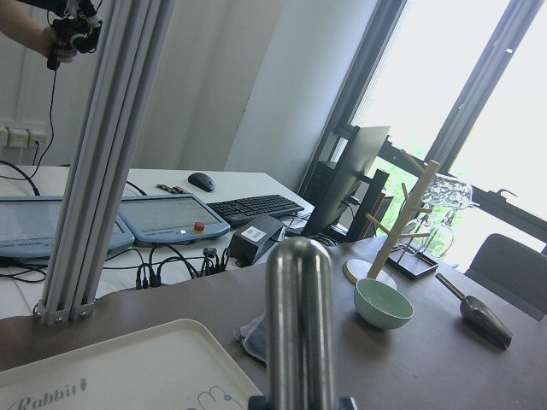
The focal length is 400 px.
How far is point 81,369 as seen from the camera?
1.627 ft

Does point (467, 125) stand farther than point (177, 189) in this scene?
Yes

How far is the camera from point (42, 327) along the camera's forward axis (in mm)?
529

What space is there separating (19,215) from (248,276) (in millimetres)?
523

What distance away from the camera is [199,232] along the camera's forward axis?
106.9 cm

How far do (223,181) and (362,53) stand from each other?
1.934m

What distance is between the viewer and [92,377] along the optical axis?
1.610ft

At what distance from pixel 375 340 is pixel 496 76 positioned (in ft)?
7.742

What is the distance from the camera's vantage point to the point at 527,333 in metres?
1.096

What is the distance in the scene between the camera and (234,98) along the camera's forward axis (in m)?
2.397

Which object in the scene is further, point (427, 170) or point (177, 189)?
point (177, 189)

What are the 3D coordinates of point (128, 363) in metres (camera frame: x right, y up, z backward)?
(-0.193, -0.208, -0.528)

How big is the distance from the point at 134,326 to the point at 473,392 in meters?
0.638

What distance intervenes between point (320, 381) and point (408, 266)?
1.156 meters

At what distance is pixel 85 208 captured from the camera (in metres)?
0.488

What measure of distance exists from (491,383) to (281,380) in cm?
87.5

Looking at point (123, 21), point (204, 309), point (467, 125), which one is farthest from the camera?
point (467, 125)

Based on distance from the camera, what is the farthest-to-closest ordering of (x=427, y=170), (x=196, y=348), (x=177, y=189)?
(x=177, y=189) → (x=427, y=170) → (x=196, y=348)

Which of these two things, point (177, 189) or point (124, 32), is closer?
point (124, 32)

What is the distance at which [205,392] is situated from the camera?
53.2 cm

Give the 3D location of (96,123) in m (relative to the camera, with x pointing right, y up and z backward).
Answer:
(-0.196, 0.093, -0.439)

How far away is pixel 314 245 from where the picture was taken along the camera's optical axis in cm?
12.8

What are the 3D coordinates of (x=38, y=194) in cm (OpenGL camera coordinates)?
(-60.0, 3.3, -101.0)
